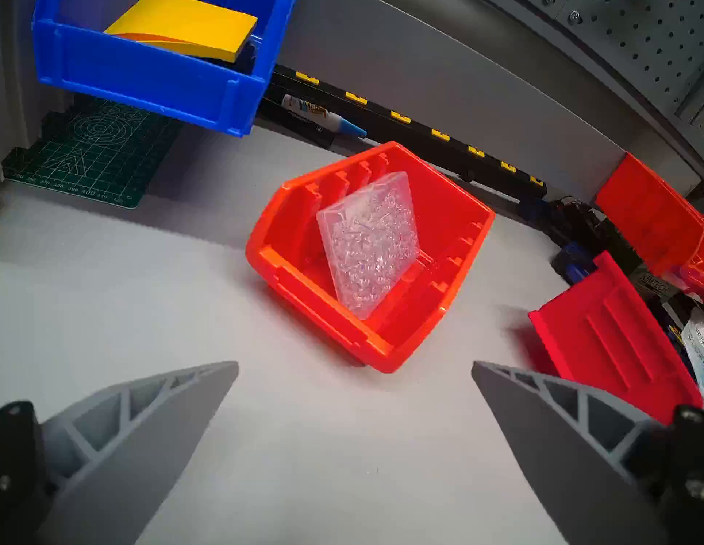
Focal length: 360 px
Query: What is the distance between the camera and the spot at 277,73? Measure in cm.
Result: 38.7 centimetres or so.
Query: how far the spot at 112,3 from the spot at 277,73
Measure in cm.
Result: I'd say 24.7 centimetres.
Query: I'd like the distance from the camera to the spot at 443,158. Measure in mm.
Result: Close to 491 millimetres.
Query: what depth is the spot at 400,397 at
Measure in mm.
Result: Roughly 212 millimetres.
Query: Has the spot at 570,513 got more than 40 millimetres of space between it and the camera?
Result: yes
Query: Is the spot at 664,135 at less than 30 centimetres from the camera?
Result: no
